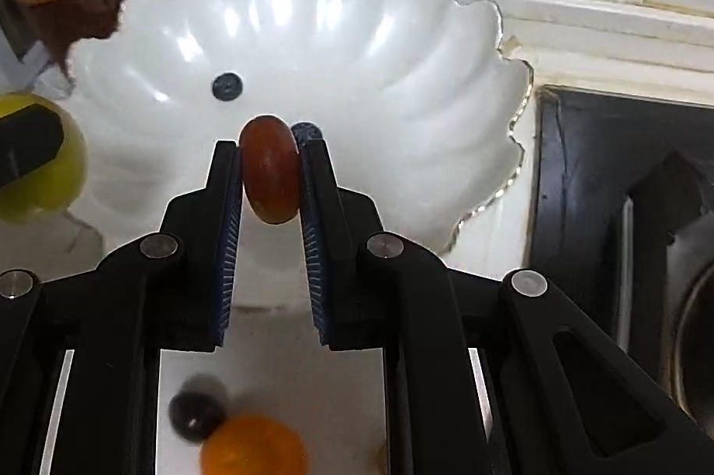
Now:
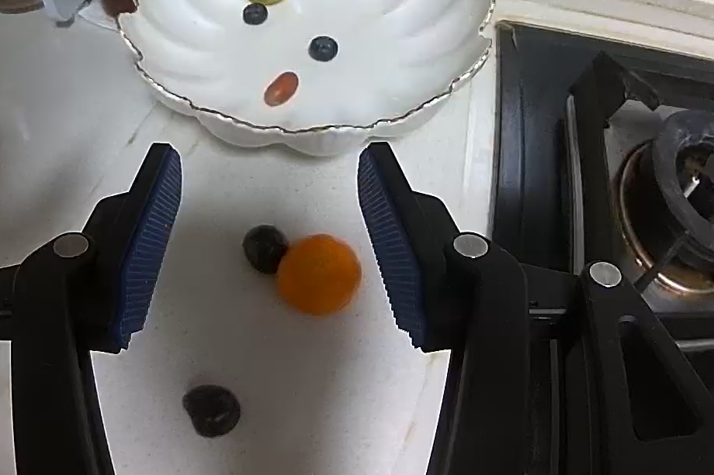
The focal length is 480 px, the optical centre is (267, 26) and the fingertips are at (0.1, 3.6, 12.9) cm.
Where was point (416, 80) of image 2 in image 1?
[428, 184]
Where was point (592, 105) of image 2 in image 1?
[656, 220]
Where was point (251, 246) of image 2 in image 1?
[176, 410]
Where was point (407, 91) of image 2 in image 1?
[416, 200]
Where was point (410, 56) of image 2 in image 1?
[422, 148]
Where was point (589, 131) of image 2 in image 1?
[649, 253]
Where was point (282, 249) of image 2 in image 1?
[215, 421]
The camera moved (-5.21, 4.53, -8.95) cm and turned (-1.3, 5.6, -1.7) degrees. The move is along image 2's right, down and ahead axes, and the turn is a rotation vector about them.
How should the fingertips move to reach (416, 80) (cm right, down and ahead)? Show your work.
In image 1: (428, 184)
Lens distortion: too large to triangulate
Depth by eye: about 34.7 cm
Right of the camera: about 11.2 cm
Down from the camera: about 4.1 cm
From the fingertips = (right, down, depth) - fingertips = (11.2, 4.1, 34.7) - (0.1, 3.6, 12.9) = (11.1, 0.5, 21.8) cm
Between the fingers? no
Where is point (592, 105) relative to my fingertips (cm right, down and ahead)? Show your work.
In image 1: (656, 220)
Lens distortion: too large to triangulate
Depth by eye: about 26.3 cm
Right of the camera: about 21.6 cm
Down from the camera: about 5.3 cm
From the fingertips = (right, down, depth) - fingertips = (21.6, 5.3, 26.3) - (0.1, 3.6, 12.9) = (21.5, 1.7, 13.4) cm
Between the fingers? no
